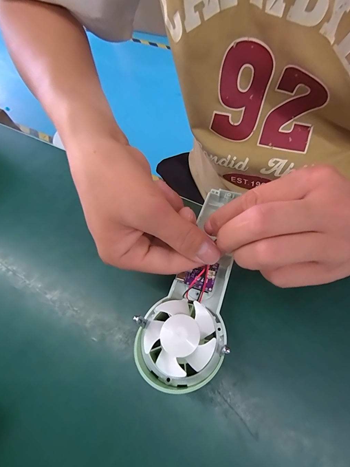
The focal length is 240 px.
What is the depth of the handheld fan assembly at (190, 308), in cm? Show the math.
Endpoints: (209, 192), (196, 390)
Physical size ≈ 16.4 cm
Apparent size = √((209 − 196)² + (390 − 192)²) = 198 px
Depth = focal length × physical size ÷ apparent size = 240 × 16.4 ÷ 198 = 19.9 cm
